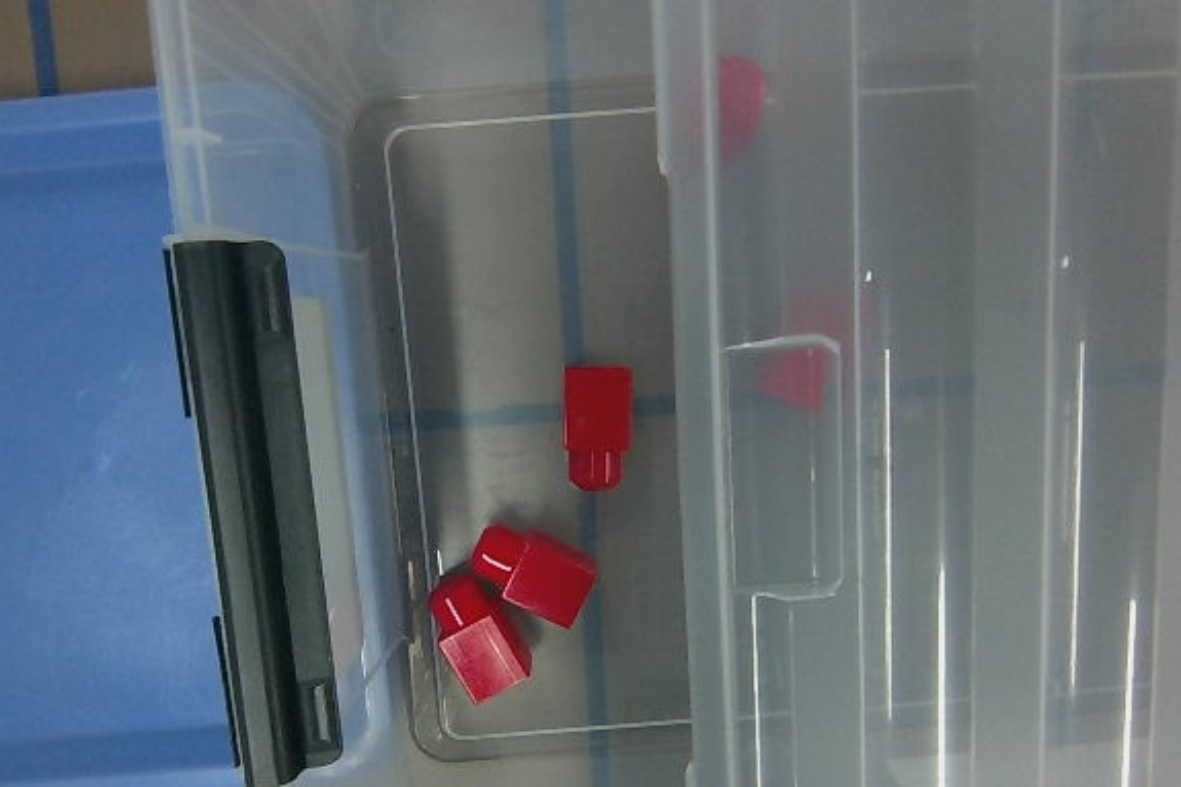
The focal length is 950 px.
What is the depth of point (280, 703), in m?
0.31
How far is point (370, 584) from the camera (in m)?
0.44
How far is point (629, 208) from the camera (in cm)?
44.7
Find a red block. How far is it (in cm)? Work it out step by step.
Pixel: (483, 646)
Opposite edges: (443, 583), (508, 687)
Apparent size = √((508 − 443)² + (687 − 583)²) = 123 px
Physical size ≈ 5.8 cm
Distance = focal length × physical size / apparent size = 950 × 5.8 / 123 = 44.8 cm
